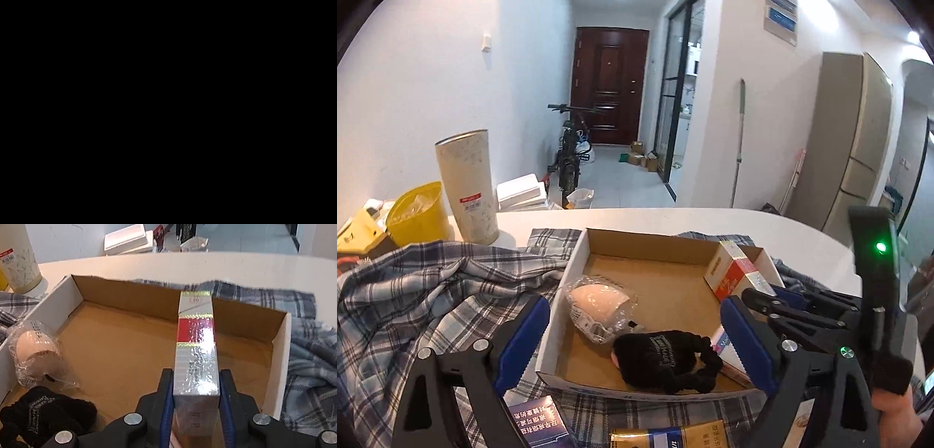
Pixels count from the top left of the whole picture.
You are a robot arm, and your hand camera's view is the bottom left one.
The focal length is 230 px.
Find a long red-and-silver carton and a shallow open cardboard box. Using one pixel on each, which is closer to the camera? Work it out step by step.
Long red-and-silver carton: at (196, 351), depth ~ 12.5 cm
Shallow open cardboard box: at (282, 344), depth ~ 15.6 cm
Comparison: 12.5 < 15.6
Closer: long red-and-silver carton
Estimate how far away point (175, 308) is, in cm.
21.5
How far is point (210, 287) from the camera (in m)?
0.271
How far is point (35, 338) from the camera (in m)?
0.167
